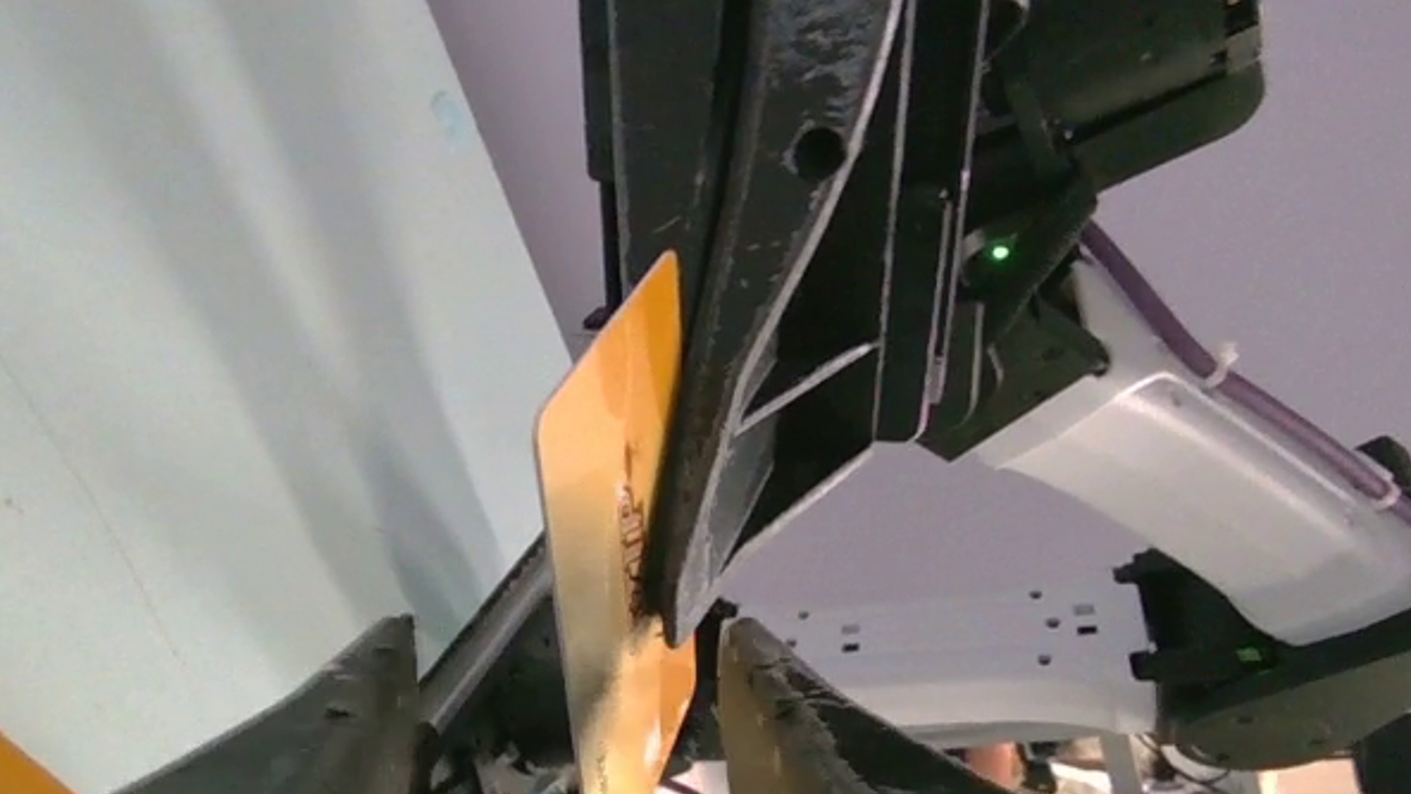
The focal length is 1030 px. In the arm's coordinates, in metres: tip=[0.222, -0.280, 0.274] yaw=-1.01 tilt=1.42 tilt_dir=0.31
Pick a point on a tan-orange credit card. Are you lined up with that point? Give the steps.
Tan-orange credit card: at (604, 420)
Spot straight below the gripper: (568, 638)
Error right in the picture ~ -0.021 m (as if seen from straight overhead; perspective puts the point's pixel right of the landing spot)
Error up in the picture ~ 0.021 m
Picture right, in the arm's axes = (cos(yaw), sin(yaw)) = (cos(-1.01), sin(-1.01)) = (0.532, -0.847)
Picture up, in the arm's axes = (-sin(yaw), cos(yaw)) = (0.847, 0.532)
Move = error right * picture right + error up * picture up = -0.021 * (0.532, -0.847) + 0.021 * (0.847, 0.532) = (0.007, 0.029) m
Target = tip + move = (0.222, -0.280) + (0.007, 0.029) = (0.229, -0.251) m
Distance to move = sqrt(0.007**2 + 0.029**2) = 0.030 m
Lined up (within 0.02 m)? 0.030 >= 0.02, so no
